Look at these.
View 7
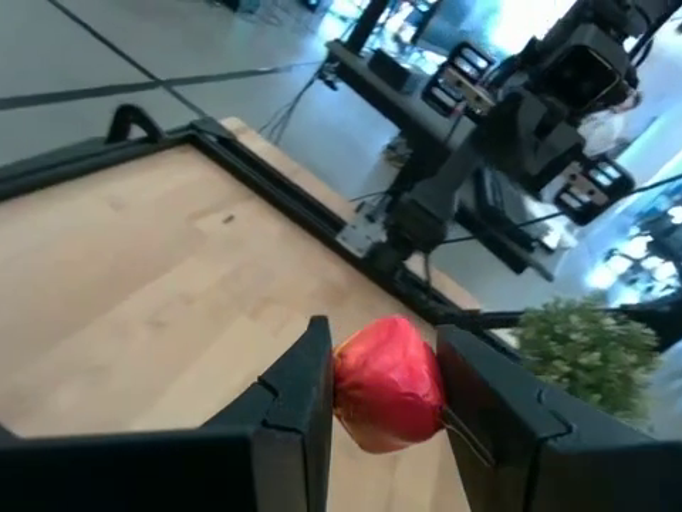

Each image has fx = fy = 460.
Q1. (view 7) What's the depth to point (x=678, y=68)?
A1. Looks like 4.270 meters.

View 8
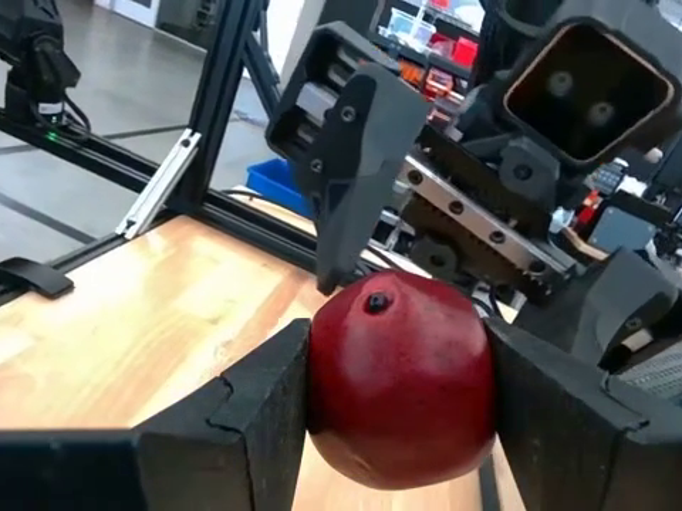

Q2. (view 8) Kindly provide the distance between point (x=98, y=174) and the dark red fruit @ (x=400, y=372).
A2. It's about 0.631 meters.

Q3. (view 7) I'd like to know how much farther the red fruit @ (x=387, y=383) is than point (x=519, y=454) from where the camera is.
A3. 0.026 meters behind.

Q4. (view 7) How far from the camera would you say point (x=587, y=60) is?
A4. Depth: 0.354 meters.

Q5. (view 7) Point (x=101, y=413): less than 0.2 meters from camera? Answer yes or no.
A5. No.

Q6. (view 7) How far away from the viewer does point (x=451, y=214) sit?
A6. 0.680 meters, roughly.

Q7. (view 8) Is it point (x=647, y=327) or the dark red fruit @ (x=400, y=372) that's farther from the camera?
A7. The more distant is point (x=647, y=327).

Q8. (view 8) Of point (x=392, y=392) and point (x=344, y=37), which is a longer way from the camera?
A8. Point (x=344, y=37).

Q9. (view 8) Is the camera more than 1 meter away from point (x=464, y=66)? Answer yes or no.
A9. Yes.

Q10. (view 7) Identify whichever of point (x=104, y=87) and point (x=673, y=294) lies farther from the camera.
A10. Farther: point (x=104, y=87)

